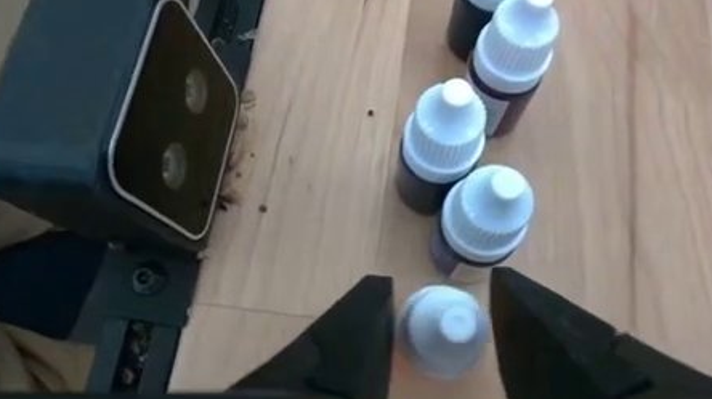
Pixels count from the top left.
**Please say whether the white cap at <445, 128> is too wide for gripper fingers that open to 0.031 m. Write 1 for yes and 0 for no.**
0

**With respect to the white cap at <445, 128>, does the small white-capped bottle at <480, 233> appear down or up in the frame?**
down

